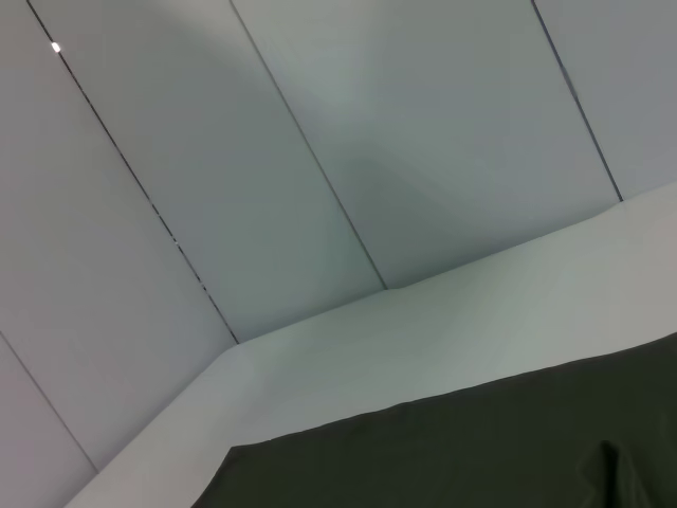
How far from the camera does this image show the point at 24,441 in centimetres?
100.3

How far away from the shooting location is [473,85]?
0.906m

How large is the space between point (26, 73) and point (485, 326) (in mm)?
923

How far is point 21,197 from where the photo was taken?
43.07 inches

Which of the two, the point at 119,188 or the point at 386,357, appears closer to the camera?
the point at 386,357

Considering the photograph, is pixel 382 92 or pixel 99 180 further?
pixel 99 180

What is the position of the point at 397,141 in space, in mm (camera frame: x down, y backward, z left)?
(-176, -992, -81)

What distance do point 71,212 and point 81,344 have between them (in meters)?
0.239

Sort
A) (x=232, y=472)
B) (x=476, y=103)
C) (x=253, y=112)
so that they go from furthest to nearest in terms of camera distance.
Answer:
1. (x=253, y=112)
2. (x=476, y=103)
3. (x=232, y=472)

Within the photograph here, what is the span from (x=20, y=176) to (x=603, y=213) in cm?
93.9

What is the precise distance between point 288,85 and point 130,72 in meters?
0.324

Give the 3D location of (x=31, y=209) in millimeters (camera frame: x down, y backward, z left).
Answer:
(-78, -1102, 534)

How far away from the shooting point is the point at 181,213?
4.160 ft

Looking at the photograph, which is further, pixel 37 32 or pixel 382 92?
pixel 37 32

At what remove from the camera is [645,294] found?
25.09 inches

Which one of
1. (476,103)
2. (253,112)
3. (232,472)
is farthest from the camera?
(253,112)

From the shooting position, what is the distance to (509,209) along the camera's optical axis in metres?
0.967

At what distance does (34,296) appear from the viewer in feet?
3.510

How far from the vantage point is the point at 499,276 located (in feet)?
2.959

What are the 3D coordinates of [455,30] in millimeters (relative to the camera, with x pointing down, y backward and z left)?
(-308, -884, -151)

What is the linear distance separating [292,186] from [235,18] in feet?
0.933

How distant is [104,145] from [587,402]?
103.4 centimetres

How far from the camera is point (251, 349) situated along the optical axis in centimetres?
124.9
